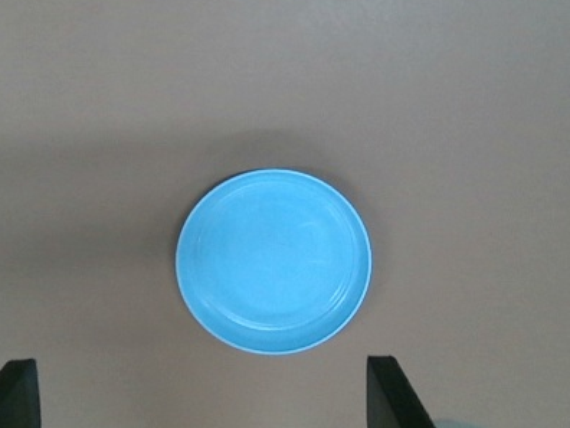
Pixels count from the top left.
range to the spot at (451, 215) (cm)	59.1
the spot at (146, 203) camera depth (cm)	57.1
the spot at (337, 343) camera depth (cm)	62.3
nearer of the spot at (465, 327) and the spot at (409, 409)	spot at (409, 409)
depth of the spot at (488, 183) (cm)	58.3
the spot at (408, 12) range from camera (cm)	53.3
